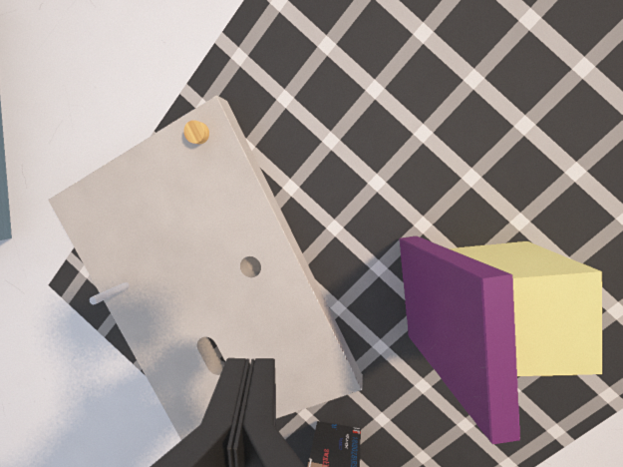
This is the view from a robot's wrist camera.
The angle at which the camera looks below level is 77 degrees.
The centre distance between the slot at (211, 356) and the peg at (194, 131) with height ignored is 147 millimeters.
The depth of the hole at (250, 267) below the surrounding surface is 14 millimeters.
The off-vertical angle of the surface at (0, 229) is 0 degrees.
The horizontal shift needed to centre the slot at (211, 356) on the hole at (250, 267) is 71 millimeters.
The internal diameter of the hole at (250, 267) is 14 millimeters.
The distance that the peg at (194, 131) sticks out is 7 millimeters.
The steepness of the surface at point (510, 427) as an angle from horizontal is 12 degrees.
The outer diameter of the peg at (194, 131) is 13 millimeters.
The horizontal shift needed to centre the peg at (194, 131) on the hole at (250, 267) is 88 millimeters.
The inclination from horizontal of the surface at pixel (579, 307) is 0 degrees.
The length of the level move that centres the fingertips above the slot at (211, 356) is 80 millimeters.
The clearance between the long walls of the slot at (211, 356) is 15 millimeters.
